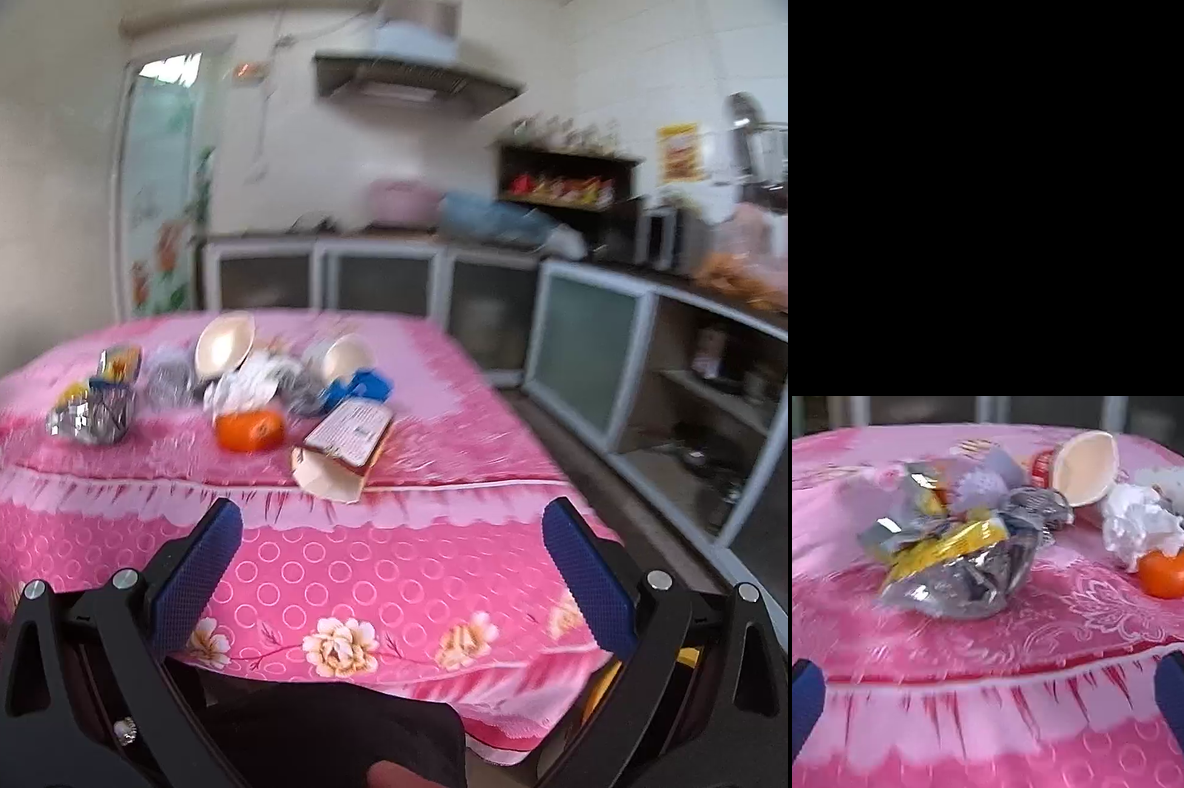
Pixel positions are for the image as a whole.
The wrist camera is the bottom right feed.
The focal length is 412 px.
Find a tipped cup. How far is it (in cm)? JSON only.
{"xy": [1084, 476], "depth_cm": 36.9}
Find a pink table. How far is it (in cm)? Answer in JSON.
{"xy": [1123, 627], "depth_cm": 25.5}
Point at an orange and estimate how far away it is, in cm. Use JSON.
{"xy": [1172, 571], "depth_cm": 29.4}
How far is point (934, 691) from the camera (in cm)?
20.1
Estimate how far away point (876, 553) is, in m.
0.324
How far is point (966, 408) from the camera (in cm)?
129.2
